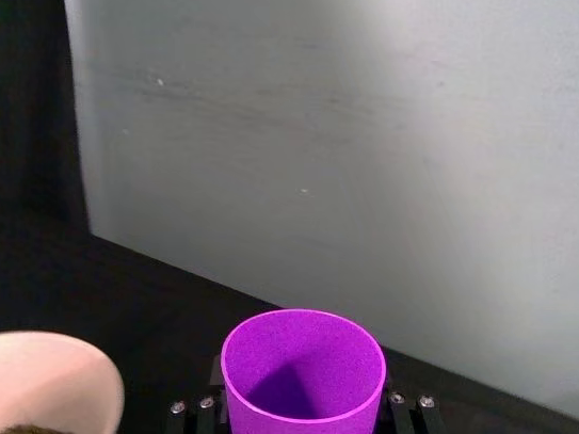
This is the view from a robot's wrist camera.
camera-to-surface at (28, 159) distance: 81 centimetres
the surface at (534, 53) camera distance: 56 centimetres
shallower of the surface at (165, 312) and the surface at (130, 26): the surface at (165, 312)
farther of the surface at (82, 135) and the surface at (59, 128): the surface at (82, 135)
